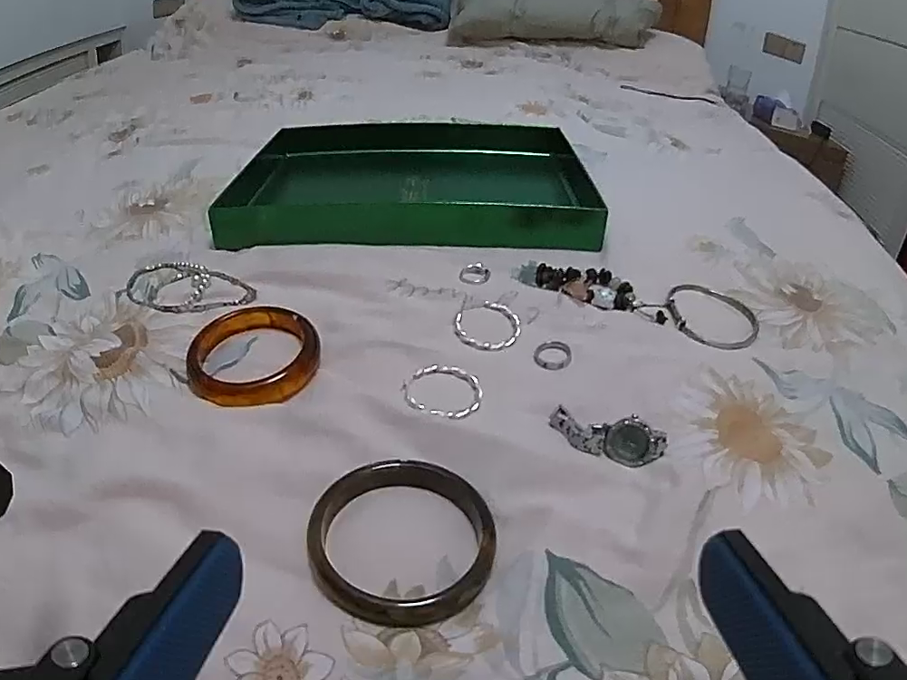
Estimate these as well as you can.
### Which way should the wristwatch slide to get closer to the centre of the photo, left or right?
left

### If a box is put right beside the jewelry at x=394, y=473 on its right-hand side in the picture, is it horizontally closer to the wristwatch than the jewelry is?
yes

